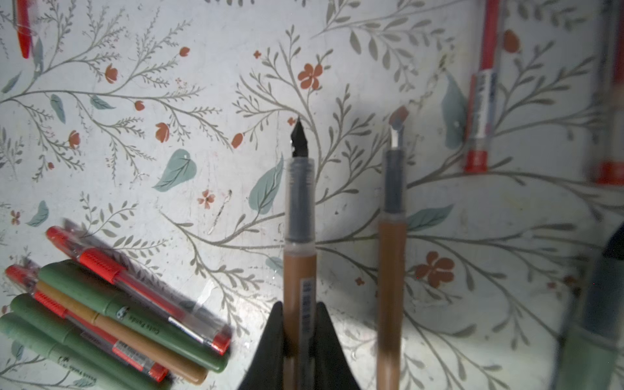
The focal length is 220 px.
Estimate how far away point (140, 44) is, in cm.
13.8
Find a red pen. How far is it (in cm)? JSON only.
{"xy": [482, 102], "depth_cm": 8.7}
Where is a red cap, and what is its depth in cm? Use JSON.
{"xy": [477, 156], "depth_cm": 8.9}
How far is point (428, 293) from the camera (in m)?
0.102
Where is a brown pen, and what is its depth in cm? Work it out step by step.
Pixel: (393, 226)
Opposite edges: (379, 247), (404, 248)
Span in pixels = √((404 − 379)² + (248 − 247)²) = 25 px
Real span ≈ 1.1 cm
Distance from the camera = focal length × real span / span in pixels = 220 × 1.1 / 25 = 9.7 cm
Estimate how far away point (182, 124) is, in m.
0.133
